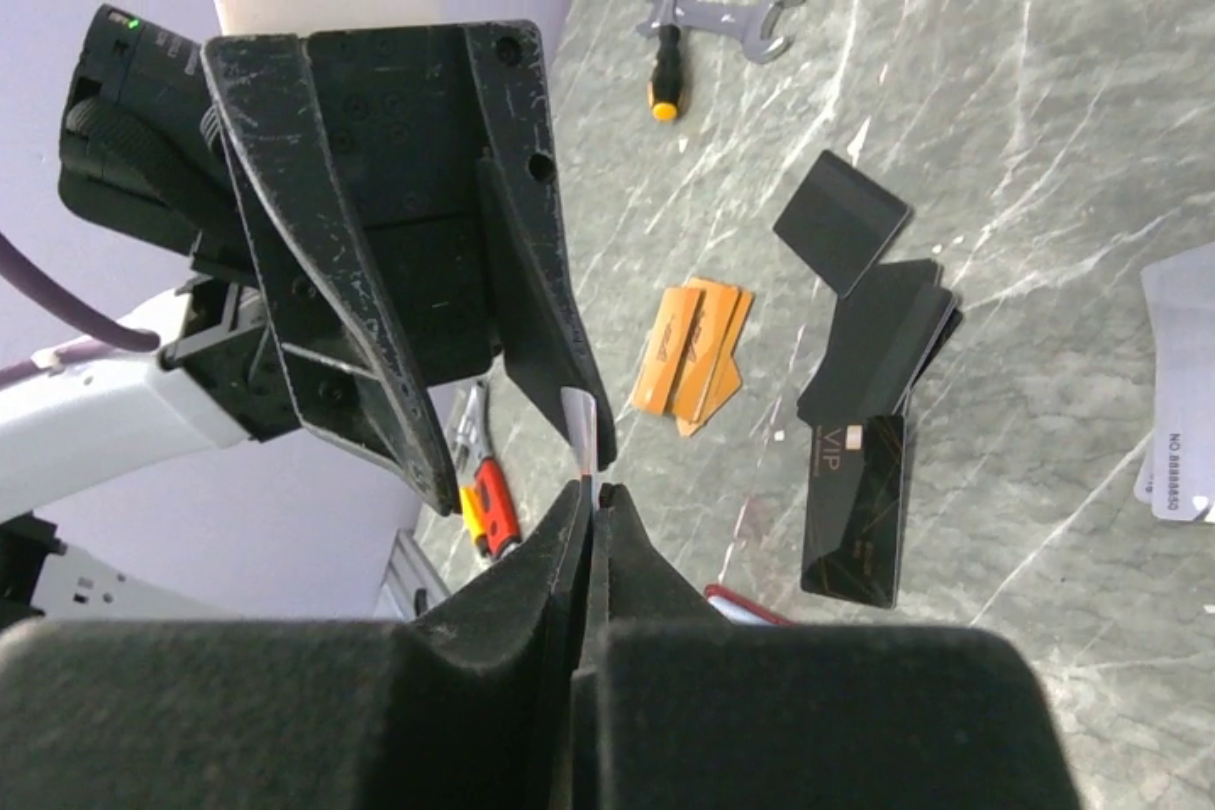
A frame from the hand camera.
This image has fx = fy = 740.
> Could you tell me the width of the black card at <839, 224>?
Looks like 5.3 cm.
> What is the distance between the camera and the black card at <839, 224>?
The depth is 39.1 cm.
